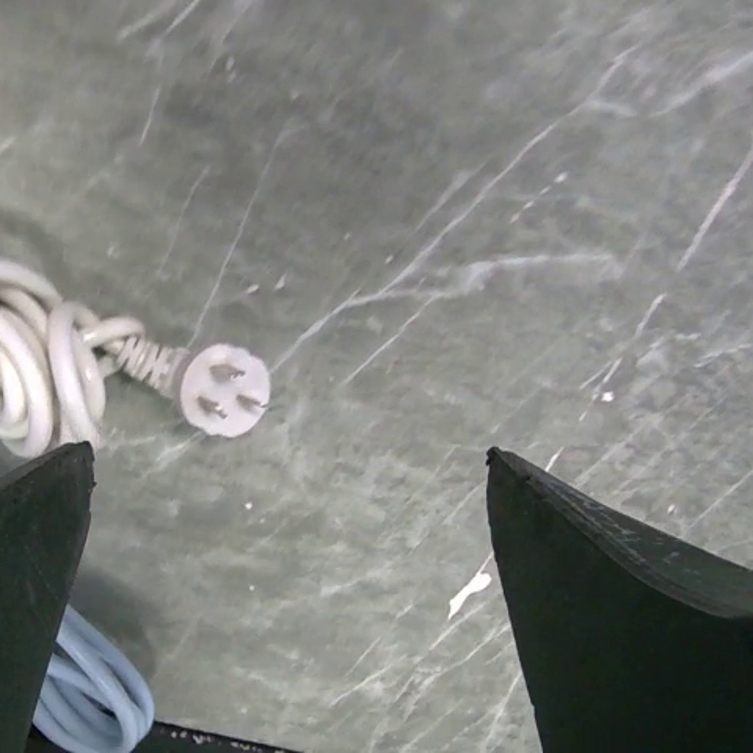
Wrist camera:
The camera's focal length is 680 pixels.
Would you need to slide right to line up with the white plug? Answer: no
Along the gripper's pointing direction, how far is the fingertip plane from the white plug? Answer: 7.2 cm
